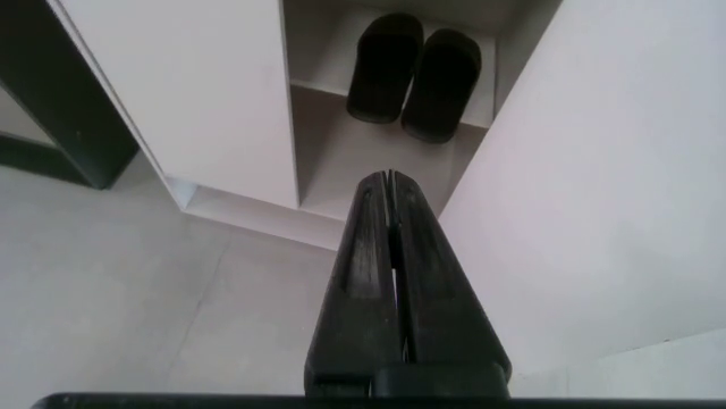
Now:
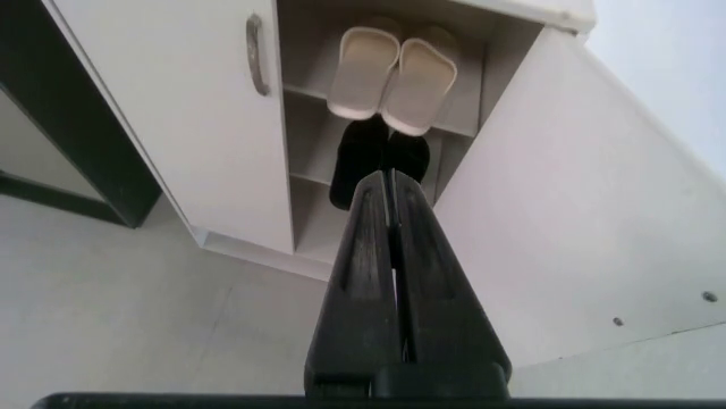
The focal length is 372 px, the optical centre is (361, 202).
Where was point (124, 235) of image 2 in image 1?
[91, 198]
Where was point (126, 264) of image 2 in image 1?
[92, 232]
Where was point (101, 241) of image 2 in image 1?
[64, 206]
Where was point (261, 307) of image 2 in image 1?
[256, 282]
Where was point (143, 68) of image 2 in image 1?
out of view
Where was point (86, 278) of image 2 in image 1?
[42, 249]
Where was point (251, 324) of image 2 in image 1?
[242, 303]
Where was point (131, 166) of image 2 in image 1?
[93, 104]
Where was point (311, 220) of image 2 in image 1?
[317, 172]
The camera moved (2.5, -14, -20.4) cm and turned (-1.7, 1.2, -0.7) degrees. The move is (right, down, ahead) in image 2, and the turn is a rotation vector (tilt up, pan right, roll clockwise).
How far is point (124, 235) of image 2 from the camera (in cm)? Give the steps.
Same point in image 1: (91, 198)
Lens distortion: small
Without the rotation = (91, 198) rotated by (1.7, -1.2, 0.7) degrees = (79, 183)
Shift in y = 183 - 235 = -52 px
Pixels from centre = 183 - 202 = -19 px
Depth = (focal length * move down - pixels from centre * move ahead) / shift = (372 * (-14) - (-19) * (-20.4)) / (-52) = (-5208 - 387.6) / (-52) = -5595.6 / (-52) = 107.6 cm
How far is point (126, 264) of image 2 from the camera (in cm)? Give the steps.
Same point in image 1: (92, 232)
Lens distortion: small
Without the rotation = (92, 232) rotated by (1.7, -1.2, 0.7) degrees = (80, 218)
Shift in x = 80 - 126 = -46 px
Pixels from centre = 80 - 361 = -281 px
Depth = (focal length * move right - pixels from centre * move ahead) / shift = (372 * 2.5 - (-281) * (-20.4)) / (-46) = (930 - 5732.4) / (-46) = -4802.4 / (-46) = 104.4 cm
